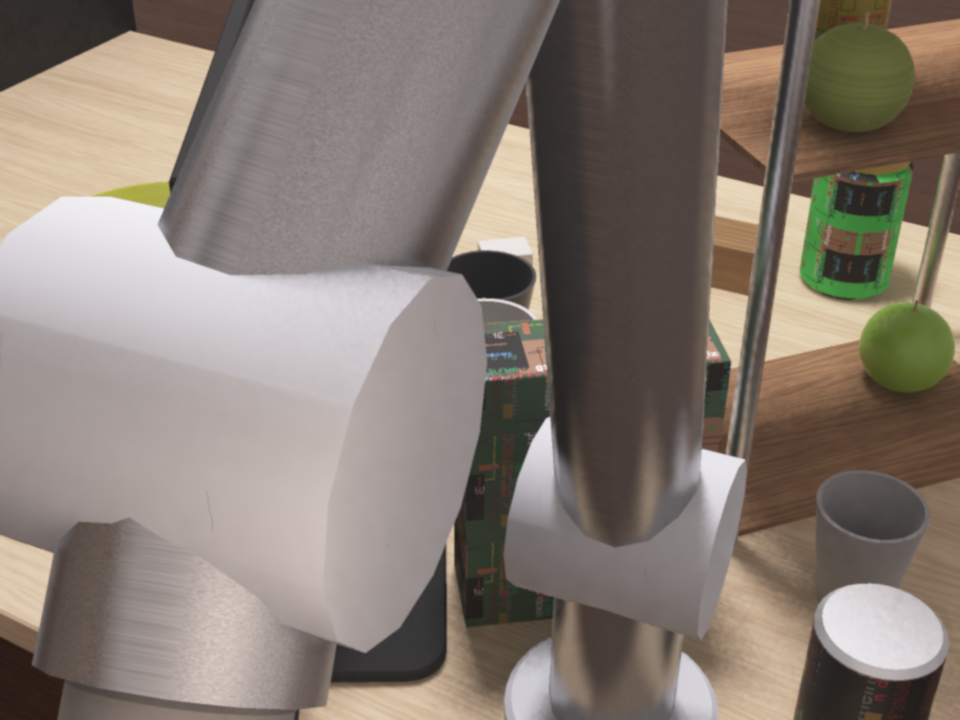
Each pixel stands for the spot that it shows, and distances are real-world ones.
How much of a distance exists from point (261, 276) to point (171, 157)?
3.973ft

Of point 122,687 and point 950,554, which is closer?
point 122,687

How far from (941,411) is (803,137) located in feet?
1.138

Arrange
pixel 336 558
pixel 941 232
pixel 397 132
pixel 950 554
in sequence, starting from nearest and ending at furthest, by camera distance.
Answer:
pixel 336 558 → pixel 397 132 → pixel 950 554 → pixel 941 232

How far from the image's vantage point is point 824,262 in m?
1.240

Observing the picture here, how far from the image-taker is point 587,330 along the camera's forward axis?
0.581 meters

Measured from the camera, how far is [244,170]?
0.331 meters

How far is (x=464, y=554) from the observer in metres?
0.884

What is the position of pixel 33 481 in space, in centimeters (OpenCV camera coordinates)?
(-10.7, 2.9, 32.8)

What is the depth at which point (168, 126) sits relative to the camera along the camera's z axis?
155.0 cm

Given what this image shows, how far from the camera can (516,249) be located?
4.170 feet

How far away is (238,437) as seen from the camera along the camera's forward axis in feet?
1.004

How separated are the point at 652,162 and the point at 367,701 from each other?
1.562 feet

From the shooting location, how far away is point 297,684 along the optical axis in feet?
1.081

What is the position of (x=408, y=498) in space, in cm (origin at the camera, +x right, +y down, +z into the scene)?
(-1.8, 3.5, 34.6)

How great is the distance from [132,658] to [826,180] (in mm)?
996

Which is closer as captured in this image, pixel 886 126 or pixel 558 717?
pixel 558 717
